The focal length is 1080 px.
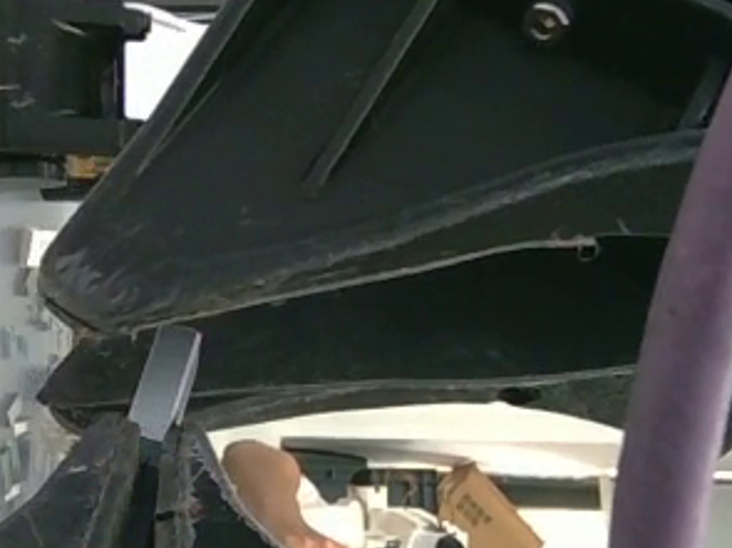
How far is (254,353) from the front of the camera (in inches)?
6.64

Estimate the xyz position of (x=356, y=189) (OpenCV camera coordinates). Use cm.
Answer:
(-0.2, -1.1, 14.4)

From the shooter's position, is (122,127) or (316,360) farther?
(122,127)

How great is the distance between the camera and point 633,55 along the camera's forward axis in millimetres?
156

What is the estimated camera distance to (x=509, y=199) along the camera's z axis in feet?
0.46

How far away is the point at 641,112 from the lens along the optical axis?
157 mm

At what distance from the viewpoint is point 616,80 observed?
15.8cm

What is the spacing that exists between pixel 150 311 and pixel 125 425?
0.01 m

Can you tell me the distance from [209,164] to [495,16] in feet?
0.15

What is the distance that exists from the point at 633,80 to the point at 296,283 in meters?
0.06

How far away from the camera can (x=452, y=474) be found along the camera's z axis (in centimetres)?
236.0

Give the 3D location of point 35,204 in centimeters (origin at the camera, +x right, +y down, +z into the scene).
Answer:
(-27.1, -5.7, 85.2)

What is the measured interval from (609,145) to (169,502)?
0.07 metres

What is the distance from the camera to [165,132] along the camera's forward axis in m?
0.14

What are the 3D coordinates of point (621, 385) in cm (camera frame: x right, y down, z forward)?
(4.2, 1.9, 19.2)

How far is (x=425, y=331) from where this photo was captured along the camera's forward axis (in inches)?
7.03

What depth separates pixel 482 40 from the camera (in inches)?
6.22

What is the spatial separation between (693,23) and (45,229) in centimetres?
77.9

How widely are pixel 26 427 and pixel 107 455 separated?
74.3 cm
